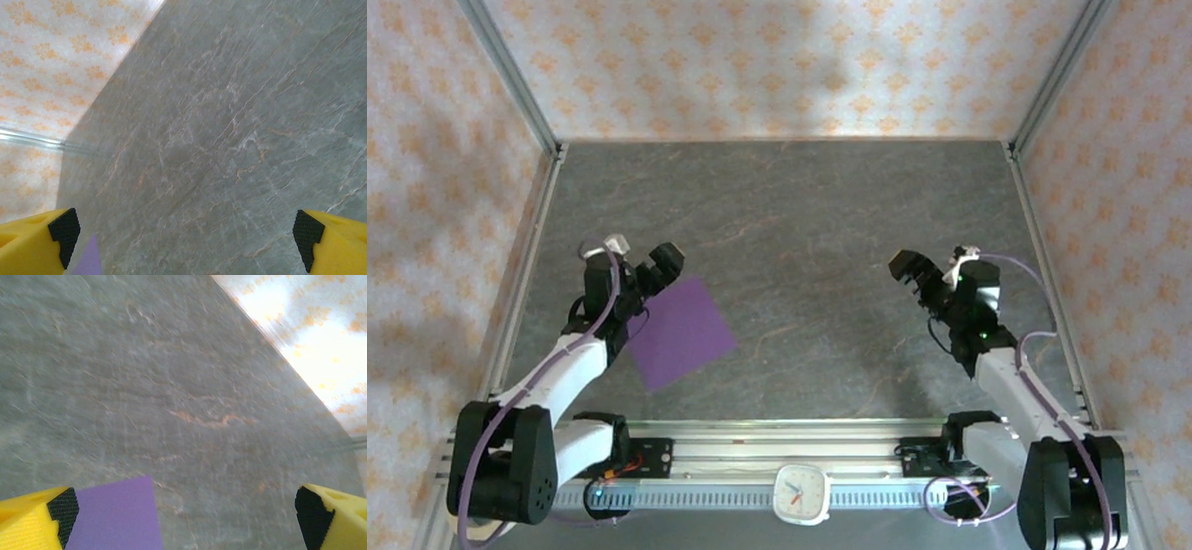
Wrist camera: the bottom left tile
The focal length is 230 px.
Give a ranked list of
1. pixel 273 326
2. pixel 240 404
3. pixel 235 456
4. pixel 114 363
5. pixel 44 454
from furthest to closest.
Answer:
pixel 273 326 > pixel 240 404 > pixel 235 456 > pixel 114 363 > pixel 44 454

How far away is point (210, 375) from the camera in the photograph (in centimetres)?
32.4

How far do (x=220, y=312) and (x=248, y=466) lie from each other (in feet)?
0.897

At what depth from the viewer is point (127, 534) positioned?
0.182 metres

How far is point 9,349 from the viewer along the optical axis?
165 millimetres

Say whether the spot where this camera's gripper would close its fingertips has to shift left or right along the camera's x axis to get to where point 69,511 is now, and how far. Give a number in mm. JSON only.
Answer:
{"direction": "left", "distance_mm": 47}

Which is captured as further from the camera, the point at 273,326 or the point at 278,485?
the point at 273,326

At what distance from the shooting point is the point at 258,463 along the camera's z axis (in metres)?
0.340

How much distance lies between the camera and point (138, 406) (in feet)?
0.744

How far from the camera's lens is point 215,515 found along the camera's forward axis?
0.823 ft

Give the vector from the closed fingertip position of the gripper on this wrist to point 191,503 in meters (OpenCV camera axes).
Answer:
(0.010, 0.060, 0.141)

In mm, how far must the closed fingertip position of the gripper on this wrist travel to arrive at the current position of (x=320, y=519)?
50

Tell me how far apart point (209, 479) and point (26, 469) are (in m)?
0.180

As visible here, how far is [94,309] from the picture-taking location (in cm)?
22.6

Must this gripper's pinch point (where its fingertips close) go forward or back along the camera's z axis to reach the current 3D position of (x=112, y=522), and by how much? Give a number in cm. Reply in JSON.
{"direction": "forward", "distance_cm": 8.4}

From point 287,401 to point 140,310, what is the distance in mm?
367

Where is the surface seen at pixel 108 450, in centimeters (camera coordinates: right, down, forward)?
(-6.2, 3.2, 19.3)

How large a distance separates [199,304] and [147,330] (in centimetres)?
14.3

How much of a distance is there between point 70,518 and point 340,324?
23.07 inches

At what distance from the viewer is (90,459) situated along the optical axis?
18.0 cm

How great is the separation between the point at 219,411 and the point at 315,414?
1.342 feet

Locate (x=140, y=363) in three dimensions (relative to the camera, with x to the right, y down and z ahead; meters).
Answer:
(-0.043, -0.055, 0.245)

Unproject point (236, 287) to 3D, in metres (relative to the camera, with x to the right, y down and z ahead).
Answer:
(0.111, -0.251, 0.446)

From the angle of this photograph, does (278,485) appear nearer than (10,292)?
No

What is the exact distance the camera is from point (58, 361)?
187 mm

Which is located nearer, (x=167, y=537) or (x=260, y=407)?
(x=167, y=537)

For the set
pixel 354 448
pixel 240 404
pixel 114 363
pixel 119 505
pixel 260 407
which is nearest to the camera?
pixel 119 505
